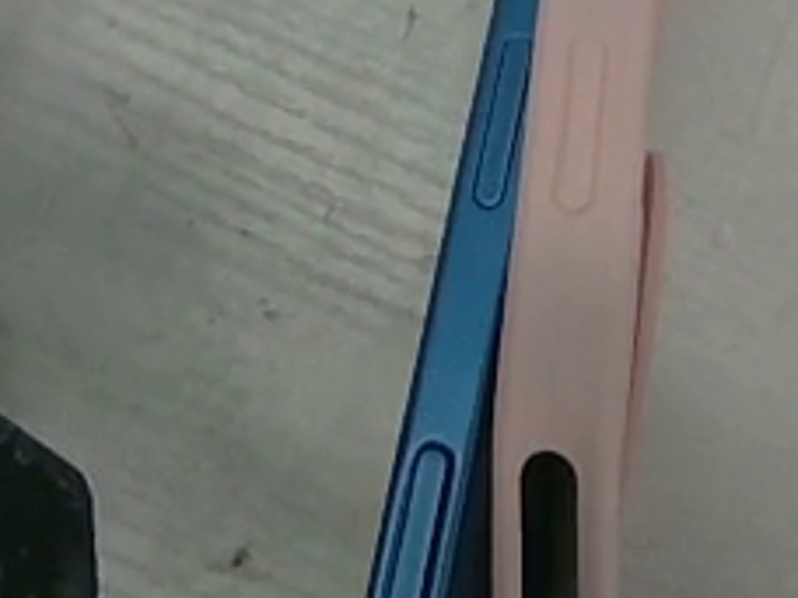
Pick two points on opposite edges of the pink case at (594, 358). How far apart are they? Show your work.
Actual size ≈ 1.2 cm
Endpoints: (501, 353), (645, 362)
Size in the image = √((645 - 501)² + (362 - 353)²) = 144 px
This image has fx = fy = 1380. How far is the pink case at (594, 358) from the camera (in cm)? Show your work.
Depth = focal length · actual size / size in the image = 1380 · 1.2 / 144 = 11.5 cm
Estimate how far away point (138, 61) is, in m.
0.19
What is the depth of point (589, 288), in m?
0.11
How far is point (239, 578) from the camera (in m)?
0.20
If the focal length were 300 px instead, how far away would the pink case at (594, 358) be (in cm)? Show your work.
Depth = focal length · actual size / size in the image = 300 · 1.2 / 144 = 2.5 cm
